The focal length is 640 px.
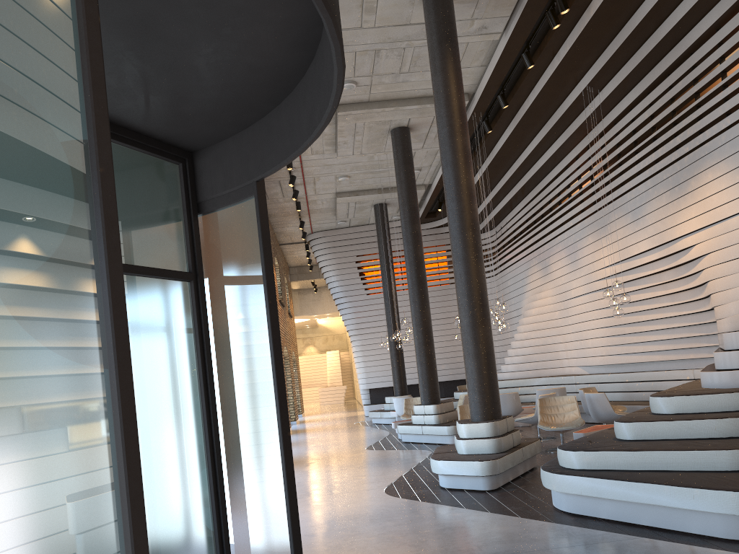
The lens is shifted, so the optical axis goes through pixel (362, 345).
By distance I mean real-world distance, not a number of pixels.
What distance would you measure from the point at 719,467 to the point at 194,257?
13.7 ft

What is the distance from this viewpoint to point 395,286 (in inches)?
686

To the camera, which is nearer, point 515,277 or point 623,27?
point 623,27

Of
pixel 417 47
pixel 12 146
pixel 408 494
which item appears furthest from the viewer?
pixel 417 47

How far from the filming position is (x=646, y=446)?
534 centimetres

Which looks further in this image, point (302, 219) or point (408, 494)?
point (302, 219)

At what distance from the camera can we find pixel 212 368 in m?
3.43

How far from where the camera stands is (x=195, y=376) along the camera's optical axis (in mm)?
3363

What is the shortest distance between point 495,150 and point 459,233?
6.84 metres

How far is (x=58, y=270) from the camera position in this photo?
93 cm

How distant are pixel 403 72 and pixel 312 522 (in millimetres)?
7343

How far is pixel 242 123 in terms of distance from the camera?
317cm

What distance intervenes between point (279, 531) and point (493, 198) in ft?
48.0

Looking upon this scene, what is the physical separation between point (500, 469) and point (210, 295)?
14.5ft

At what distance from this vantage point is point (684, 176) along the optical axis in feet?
29.1

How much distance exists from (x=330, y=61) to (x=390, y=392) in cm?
1903

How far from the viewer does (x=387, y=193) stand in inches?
652

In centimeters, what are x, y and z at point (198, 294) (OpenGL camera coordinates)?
(-88, 28, -342)

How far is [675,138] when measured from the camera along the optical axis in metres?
8.97

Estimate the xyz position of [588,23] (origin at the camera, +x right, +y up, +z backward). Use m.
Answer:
(3.04, 4.33, -8.55)

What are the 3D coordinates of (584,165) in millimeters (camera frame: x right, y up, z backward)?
(4300, 3481, -12280)

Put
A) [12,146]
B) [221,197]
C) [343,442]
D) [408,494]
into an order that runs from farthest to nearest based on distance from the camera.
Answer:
[343,442] → [408,494] → [221,197] → [12,146]

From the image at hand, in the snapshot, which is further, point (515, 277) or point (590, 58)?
point (515, 277)
